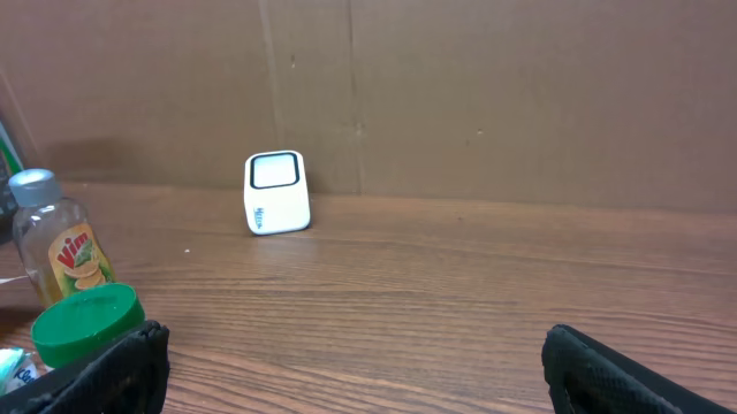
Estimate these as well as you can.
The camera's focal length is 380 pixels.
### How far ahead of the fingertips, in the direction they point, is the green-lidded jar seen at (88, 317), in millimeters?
137

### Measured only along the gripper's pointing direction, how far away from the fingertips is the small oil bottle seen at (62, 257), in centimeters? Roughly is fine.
21

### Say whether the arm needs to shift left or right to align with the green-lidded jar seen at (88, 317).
left

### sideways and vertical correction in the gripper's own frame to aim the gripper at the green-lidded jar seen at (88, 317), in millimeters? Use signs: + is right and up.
(-201, -114)

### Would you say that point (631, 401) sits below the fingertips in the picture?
yes

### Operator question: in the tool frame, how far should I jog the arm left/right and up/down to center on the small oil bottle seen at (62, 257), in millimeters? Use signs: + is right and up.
(-274, -110)

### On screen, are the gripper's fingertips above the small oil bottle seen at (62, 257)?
no

